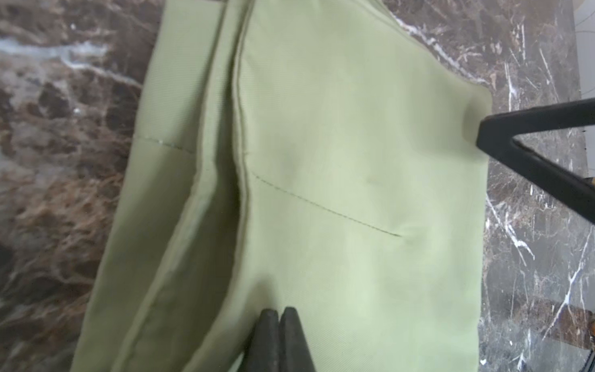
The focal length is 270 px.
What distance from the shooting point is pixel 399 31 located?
15.9cm

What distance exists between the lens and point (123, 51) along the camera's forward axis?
0.285 ft

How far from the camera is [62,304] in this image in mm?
78

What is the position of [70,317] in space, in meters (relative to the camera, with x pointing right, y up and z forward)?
(-0.070, -0.038, 0.080)

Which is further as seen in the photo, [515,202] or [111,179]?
[515,202]

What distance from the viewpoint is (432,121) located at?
6.65 inches

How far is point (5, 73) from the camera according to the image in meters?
0.070

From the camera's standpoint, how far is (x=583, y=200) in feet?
0.436

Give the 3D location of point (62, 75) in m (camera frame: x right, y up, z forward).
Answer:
(-0.074, 0.032, 0.077)

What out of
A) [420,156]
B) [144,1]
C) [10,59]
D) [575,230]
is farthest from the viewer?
[575,230]

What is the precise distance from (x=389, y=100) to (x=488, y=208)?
0.172 metres

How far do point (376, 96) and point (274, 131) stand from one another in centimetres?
6.1

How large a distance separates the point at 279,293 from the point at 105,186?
7.2cm

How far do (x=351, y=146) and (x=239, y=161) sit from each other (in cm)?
5.3

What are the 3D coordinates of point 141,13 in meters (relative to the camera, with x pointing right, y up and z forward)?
(-0.056, 0.058, 0.090)

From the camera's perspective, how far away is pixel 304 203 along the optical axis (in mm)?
111

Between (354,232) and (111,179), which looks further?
(354,232)

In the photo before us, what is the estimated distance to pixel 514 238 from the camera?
28.4 centimetres

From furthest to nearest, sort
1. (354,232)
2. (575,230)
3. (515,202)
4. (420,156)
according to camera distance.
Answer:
(575,230) > (515,202) > (420,156) > (354,232)

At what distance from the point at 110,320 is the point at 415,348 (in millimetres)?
143

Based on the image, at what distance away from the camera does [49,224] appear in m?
0.076

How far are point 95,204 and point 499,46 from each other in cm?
34.9

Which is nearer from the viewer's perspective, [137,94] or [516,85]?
[137,94]
